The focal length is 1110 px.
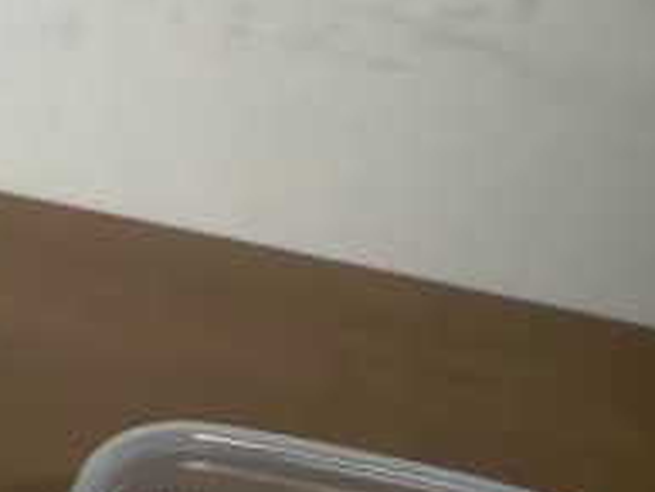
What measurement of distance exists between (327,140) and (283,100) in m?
0.034

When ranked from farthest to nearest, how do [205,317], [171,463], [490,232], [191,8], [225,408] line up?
1. [490,232]
2. [191,8]
3. [205,317]
4. [225,408]
5. [171,463]

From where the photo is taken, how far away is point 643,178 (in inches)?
25.07

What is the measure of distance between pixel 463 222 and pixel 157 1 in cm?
20.8

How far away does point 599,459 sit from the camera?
20.30 inches

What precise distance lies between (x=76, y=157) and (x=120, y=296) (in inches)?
4.42

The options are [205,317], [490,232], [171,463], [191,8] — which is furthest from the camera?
[490,232]

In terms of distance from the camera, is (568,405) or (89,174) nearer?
(568,405)

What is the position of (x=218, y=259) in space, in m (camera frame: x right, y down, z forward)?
(-0.061, 0.008, 0.605)

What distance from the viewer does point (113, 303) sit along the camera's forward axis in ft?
1.733

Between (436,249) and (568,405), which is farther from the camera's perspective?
(436,249)

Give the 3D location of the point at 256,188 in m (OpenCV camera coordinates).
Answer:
(-0.042, -0.032, 0.625)

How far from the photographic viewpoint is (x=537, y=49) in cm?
60.4

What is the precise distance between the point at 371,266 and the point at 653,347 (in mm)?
159

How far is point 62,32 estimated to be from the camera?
0.583 meters

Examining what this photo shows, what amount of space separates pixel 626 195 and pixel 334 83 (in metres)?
0.171

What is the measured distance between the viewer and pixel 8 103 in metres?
0.596

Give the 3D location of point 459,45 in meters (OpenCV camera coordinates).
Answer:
(0.064, -0.102, 0.601)

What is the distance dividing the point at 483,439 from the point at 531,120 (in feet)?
0.636

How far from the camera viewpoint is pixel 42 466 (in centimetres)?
39.6

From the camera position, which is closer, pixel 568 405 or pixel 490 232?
pixel 568 405

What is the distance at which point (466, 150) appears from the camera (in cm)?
62.4

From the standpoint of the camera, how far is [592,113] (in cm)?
62.1
